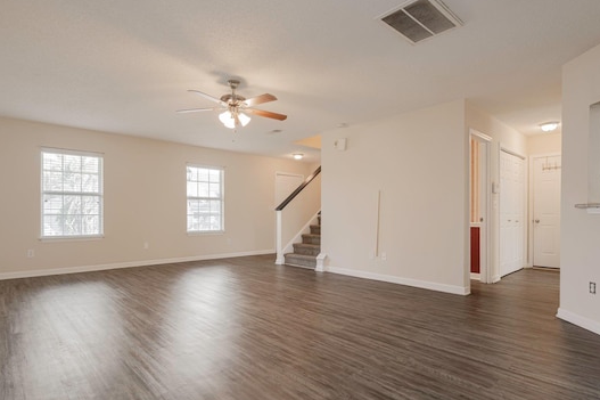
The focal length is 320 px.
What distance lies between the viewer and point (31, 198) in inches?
219

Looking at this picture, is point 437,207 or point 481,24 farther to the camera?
point 437,207

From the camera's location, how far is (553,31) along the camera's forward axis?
2746 mm

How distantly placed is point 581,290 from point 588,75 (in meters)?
2.06

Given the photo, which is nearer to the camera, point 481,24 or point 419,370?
point 419,370

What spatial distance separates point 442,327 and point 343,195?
3.22 metres

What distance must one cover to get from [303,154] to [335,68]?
5253 mm

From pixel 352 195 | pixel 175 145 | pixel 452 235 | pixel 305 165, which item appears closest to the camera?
pixel 452 235

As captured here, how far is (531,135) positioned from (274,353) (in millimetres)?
6544

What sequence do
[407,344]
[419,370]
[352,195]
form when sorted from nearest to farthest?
[419,370], [407,344], [352,195]

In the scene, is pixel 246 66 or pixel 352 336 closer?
pixel 352 336

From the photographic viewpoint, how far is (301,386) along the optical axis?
6.39ft

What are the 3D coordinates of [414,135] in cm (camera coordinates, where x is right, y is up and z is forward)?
(174, 97, 483)

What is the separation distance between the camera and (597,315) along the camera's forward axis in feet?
9.31

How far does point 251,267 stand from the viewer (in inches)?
258

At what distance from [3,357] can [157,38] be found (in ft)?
9.40

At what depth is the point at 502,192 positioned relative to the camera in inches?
211

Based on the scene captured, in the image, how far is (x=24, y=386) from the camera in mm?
1983

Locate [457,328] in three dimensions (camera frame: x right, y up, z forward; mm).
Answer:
(1508, -1236, 2950)

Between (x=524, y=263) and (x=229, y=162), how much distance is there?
22.9 ft

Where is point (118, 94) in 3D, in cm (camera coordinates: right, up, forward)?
(-237, 138, 429)

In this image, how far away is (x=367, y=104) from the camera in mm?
4618

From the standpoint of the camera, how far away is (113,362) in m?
2.29
